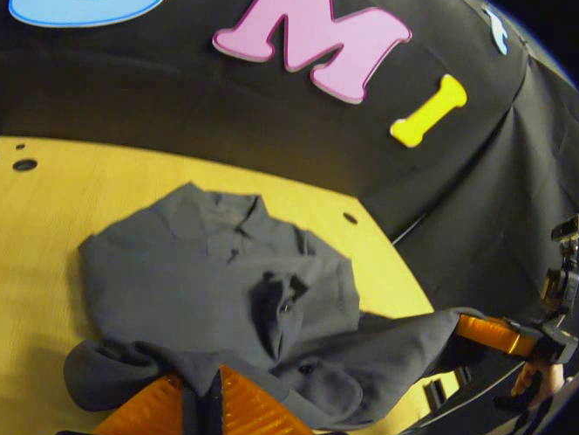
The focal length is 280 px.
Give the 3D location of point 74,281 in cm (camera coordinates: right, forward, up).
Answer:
(-26.6, 26.5, -8.9)

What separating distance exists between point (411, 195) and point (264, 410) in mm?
989

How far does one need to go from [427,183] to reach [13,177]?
45.33 inches

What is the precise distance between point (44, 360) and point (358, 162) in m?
0.799

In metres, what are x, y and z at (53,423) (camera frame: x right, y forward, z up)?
(-0.205, 0.120, -0.225)

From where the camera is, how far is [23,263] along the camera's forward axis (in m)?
0.232

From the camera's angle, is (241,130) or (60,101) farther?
(241,130)

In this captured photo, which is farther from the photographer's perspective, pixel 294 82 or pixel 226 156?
pixel 226 156

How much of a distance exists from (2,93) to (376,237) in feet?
3.364

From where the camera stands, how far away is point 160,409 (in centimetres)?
7.6

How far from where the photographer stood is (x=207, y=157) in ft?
1.950

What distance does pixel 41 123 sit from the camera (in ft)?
1.150

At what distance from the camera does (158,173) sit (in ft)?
1.786

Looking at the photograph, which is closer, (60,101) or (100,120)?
(60,101)

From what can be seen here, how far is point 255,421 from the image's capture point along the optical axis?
3.10 inches

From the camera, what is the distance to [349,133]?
2.087 ft

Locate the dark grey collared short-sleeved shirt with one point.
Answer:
(222, 295)

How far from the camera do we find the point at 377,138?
676mm
